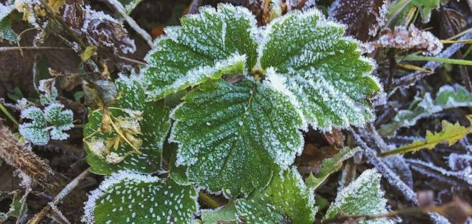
**Question:** What distance is the small green leaflet at (236, 135) from the camera at (cm)? Reply in plain English.
**Answer:** The depth of the small green leaflet at (236, 135) is 29.4 centimeters.

**Question:** Width of the small green leaflet at (236, 135) please. Answer in cm. Reply in plain English.
**Answer:** Edge to edge, the small green leaflet at (236, 135) spans 5.8 centimeters.

